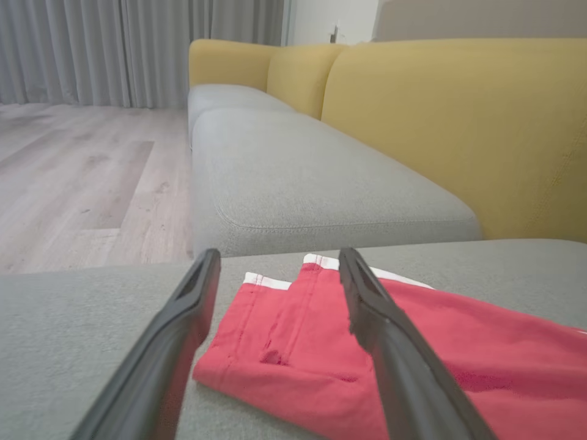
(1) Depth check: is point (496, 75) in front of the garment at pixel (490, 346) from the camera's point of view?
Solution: no
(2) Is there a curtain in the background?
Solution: Yes, a grey curtain hangs in the background.
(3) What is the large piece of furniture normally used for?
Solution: Sitting or lounging
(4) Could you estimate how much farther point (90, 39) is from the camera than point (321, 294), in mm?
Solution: 2449
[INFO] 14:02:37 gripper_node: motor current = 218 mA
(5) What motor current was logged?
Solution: The logged motor current was 218 mA.
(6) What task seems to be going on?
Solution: Picking up or folding cloth
